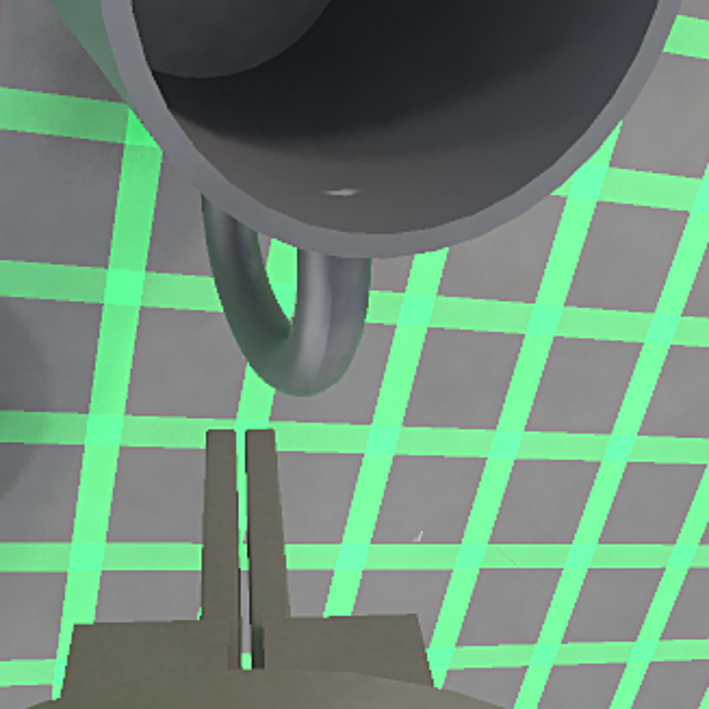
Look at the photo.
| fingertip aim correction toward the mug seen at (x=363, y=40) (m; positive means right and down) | (0.023, -0.042) |
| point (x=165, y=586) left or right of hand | left |
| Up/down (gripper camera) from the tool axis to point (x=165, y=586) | down |
